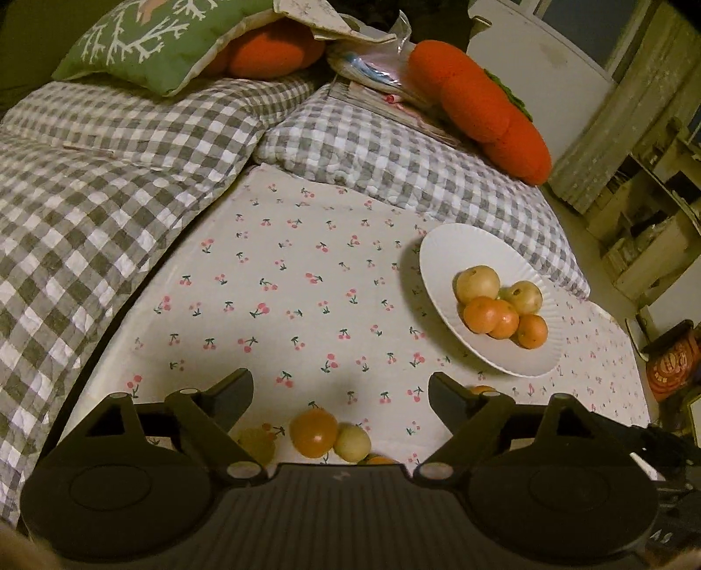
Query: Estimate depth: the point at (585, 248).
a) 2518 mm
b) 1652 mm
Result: b
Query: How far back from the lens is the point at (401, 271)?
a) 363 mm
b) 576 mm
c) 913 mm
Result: a
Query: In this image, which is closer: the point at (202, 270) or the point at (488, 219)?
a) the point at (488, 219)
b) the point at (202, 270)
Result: b
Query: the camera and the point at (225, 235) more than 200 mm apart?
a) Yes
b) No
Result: a
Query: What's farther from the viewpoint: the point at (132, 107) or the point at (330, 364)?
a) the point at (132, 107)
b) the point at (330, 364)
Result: a
